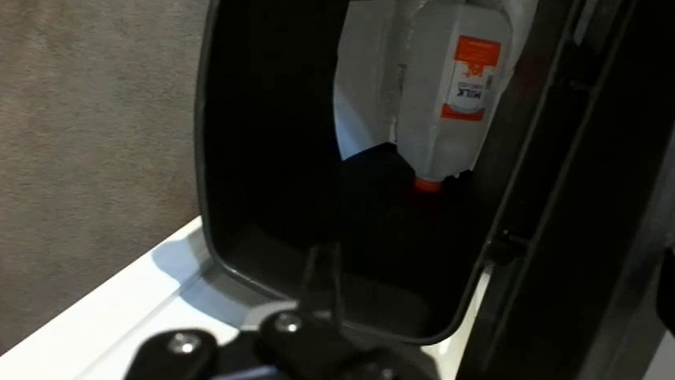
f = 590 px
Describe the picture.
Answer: A plastic milk bottle with a red cap and an orange-and-white label lies inside an open black container, with part of a dark gripper at the bottom edge.
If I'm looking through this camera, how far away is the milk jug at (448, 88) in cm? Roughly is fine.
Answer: 73
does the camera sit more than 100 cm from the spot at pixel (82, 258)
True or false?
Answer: True
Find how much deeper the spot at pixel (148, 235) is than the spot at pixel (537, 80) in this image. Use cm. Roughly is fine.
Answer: 79
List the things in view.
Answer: A black container, a milk bottle, a white surface, a grey-brown surface and part of a dark gripper.
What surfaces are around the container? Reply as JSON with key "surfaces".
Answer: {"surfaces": ["plain grey-brown surface", "white surface"]}
